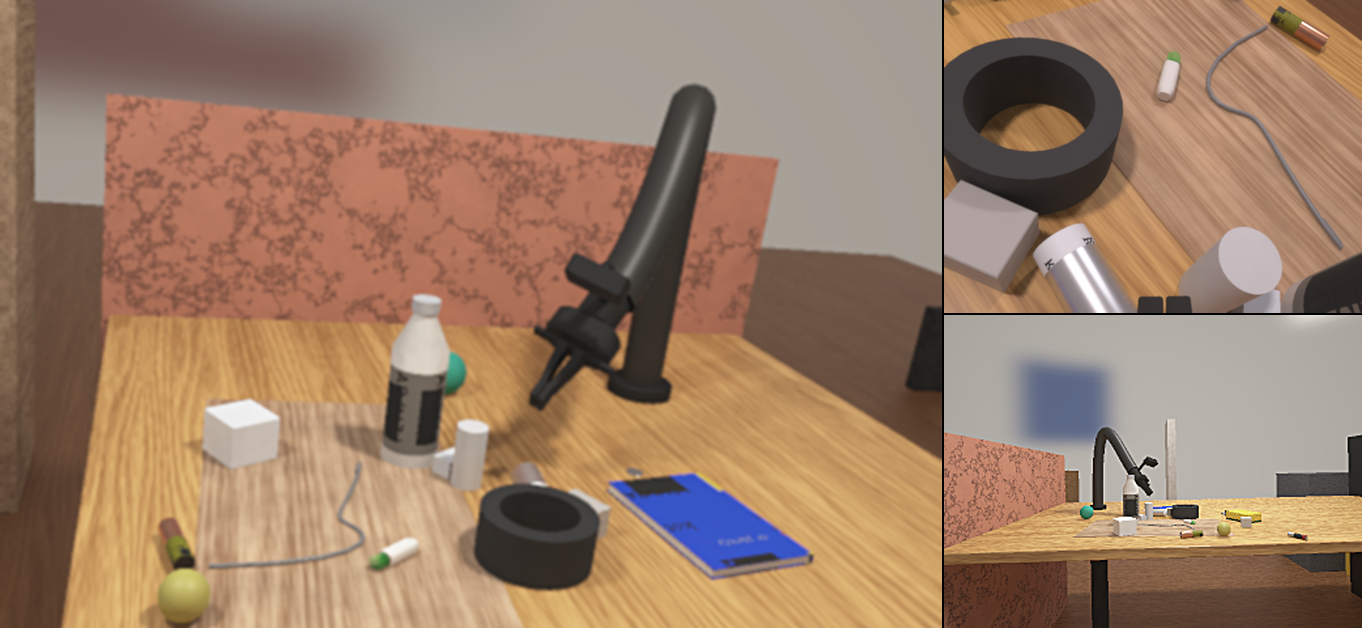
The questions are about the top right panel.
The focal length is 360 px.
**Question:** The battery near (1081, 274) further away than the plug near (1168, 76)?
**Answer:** No

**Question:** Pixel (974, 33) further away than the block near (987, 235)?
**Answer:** Yes

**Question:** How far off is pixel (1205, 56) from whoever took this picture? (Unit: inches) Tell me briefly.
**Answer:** Pixel (1205, 56) has a depth from the camera of 14.0 inches.

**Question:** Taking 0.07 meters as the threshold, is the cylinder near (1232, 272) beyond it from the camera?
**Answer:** Yes

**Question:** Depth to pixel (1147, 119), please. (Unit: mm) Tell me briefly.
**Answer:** Measured from the camera, pixel (1147, 119) is 293 millimeters away.

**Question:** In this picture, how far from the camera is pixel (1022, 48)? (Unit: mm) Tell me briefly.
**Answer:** Looking through the camera, pixel (1022, 48) is about 239 millimeters away.

